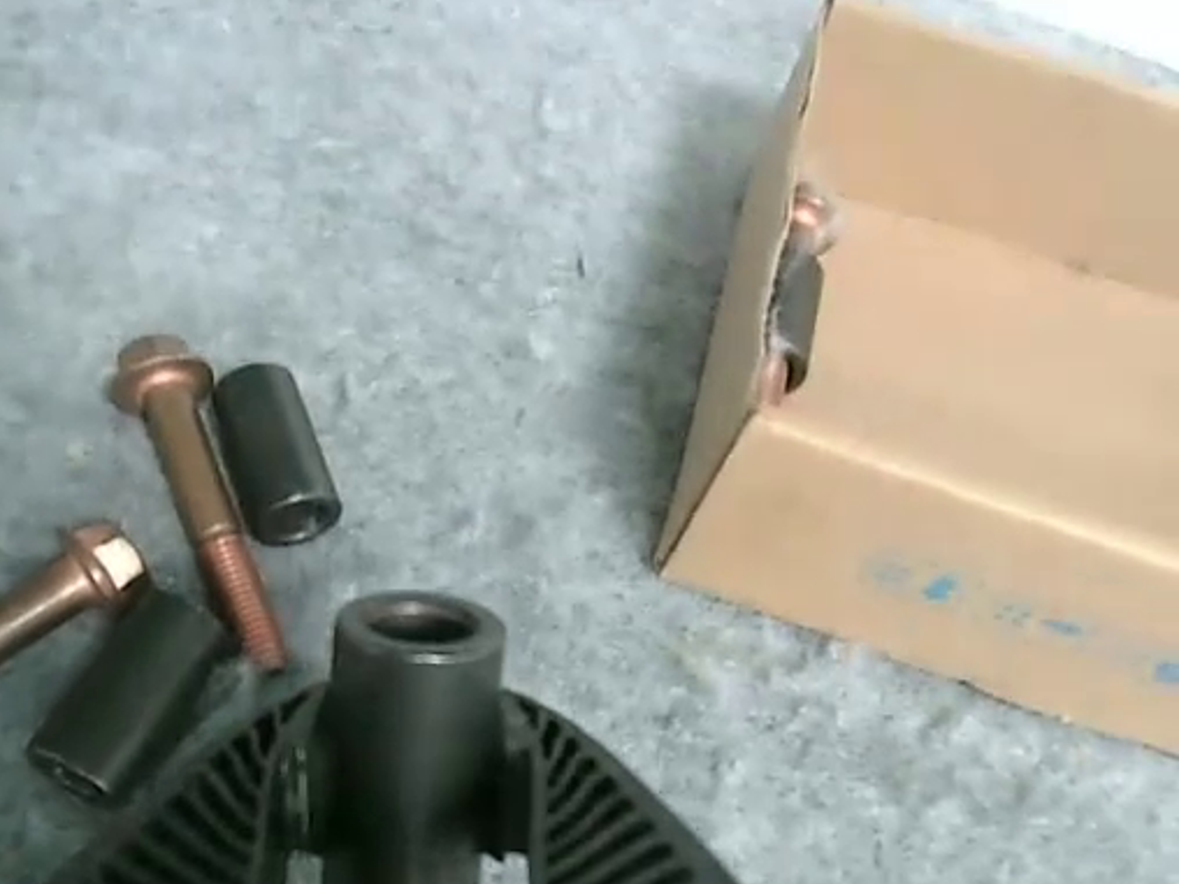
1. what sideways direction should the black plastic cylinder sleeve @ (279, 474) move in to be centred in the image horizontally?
right
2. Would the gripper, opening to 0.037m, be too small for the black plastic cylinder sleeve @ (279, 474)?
no
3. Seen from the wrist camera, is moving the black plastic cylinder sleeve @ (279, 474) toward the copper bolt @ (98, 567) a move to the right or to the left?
left
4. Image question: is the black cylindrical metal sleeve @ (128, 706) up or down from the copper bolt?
down
